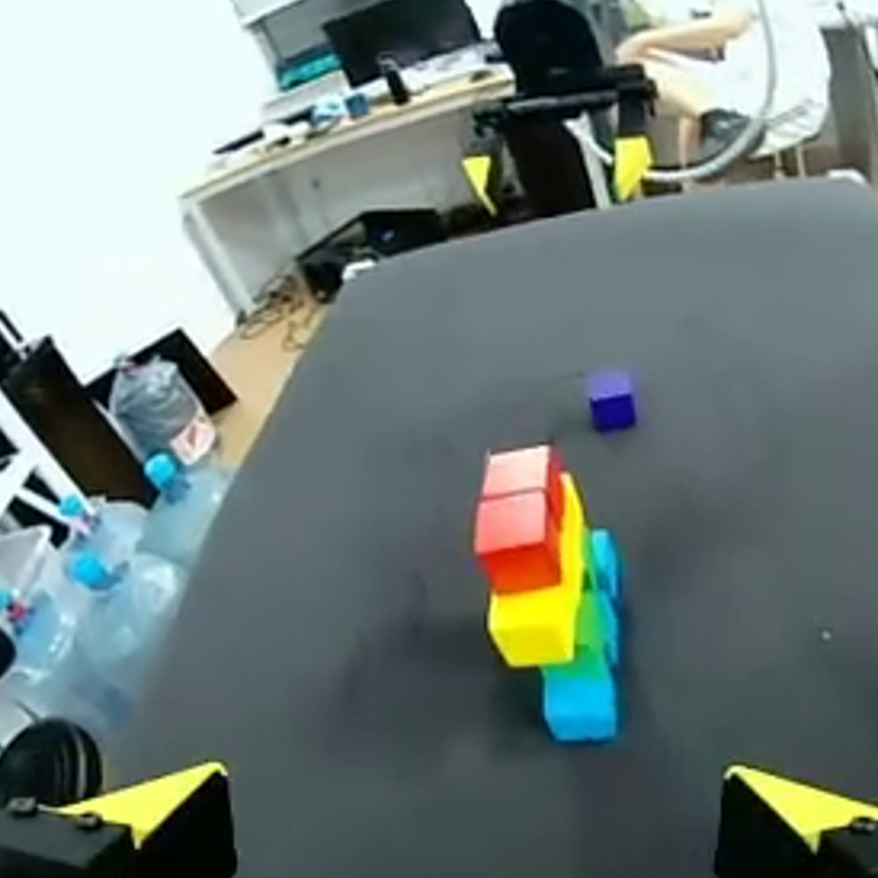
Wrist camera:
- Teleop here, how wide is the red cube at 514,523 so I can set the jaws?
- 3.5 centimetres
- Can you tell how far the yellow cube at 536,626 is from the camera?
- 27.8 centimetres
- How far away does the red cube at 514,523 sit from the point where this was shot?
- 27.6 centimetres
